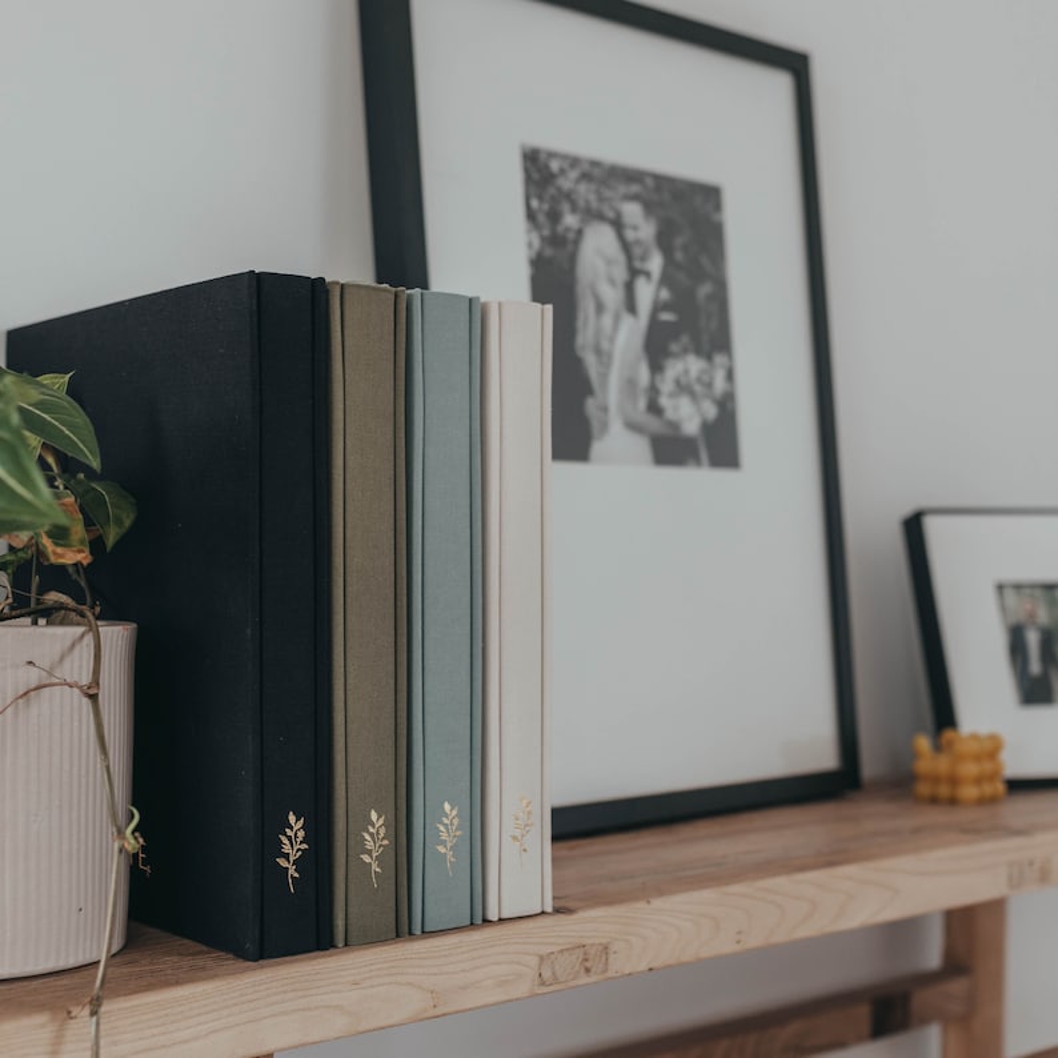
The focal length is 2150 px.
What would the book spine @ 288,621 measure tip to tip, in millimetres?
326 millimetres.

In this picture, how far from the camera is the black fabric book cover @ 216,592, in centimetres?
Close to 105.4 centimetres.

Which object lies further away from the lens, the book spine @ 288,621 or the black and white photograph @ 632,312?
The black and white photograph is further.

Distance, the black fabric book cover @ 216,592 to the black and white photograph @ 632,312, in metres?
Approximately 0.476 metres.

